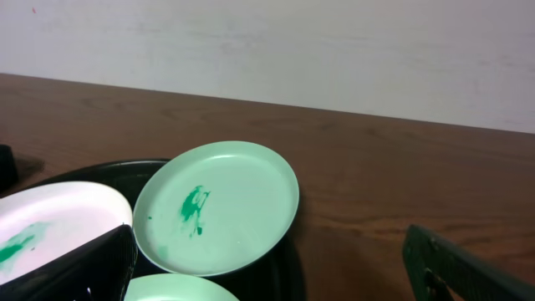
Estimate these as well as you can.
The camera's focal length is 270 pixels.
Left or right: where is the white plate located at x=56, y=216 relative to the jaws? Left, I think.
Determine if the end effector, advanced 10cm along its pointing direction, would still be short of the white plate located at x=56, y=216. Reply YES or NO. YES
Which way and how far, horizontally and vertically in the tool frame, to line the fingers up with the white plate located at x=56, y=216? Go 24.4cm left and 12.9cm down.
